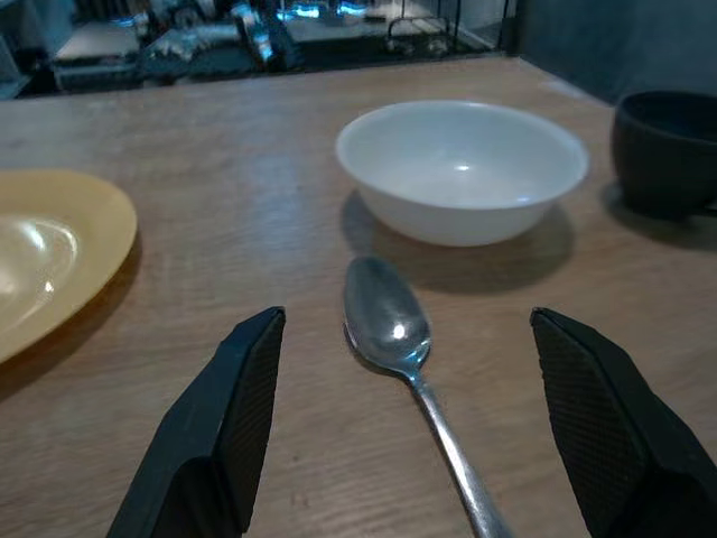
the spot at (168,389) range from camera = 18.6 cm.
d(the white bowl at (462,168), the spoon at (392,326)) = 16.0 cm.
camera range to the spoon at (392,326) = 20.0 cm.
the worktop at (225,133) camera depth = 39.4 cm.
the white bowl at (462,168) distance to camera = 31.6 cm.
the spot at (700,311) depth value = 22.4 cm.
lens-to-spot at (626,209) distance = 29.8 cm.
